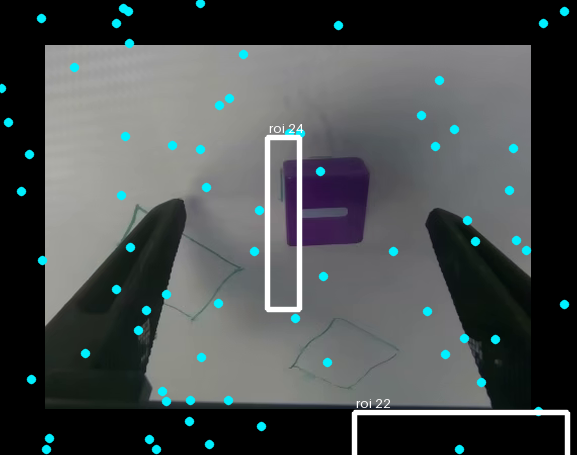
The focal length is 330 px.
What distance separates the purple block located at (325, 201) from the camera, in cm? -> It's roughly 11.7 centimetres from the lens.
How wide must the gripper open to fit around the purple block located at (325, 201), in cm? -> Looks like 2.9 centimetres.
